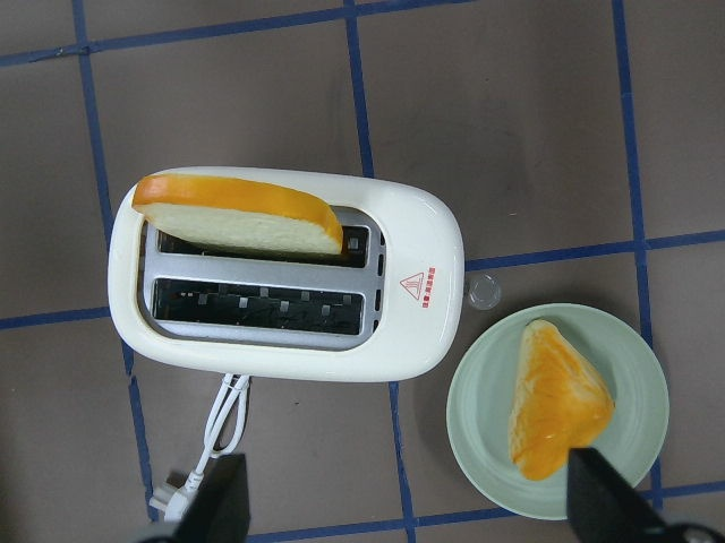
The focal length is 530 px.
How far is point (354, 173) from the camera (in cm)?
47.9
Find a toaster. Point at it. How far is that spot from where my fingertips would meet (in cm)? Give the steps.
Where the fingertips would meet: at (403, 461), depth ≈ 16.0 cm
Toaster: at (366, 313), depth ≈ 32.5 cm
Ahead = object depth − fingertip depth = 32.5 − 16.0 = 16.5 cm
Right of the fingertips ≈ -1.1 cm
Down from the fingertips ≈ -3.1 cm
Straight-line distance = √(ahead² + right² + down²) = √(16.5² + (-1.1)² + (-3.1)²) = 16.8 cm
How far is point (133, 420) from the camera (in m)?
0.50
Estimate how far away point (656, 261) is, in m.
0.48
